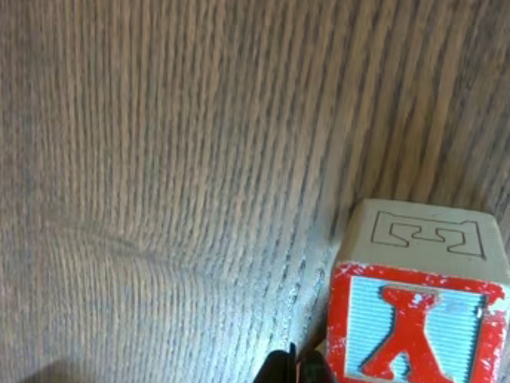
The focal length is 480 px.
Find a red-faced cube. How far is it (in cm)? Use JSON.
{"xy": [421, 279], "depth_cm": 8.0}
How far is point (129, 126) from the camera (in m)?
0.119
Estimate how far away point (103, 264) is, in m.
0.138
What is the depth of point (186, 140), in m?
0.117
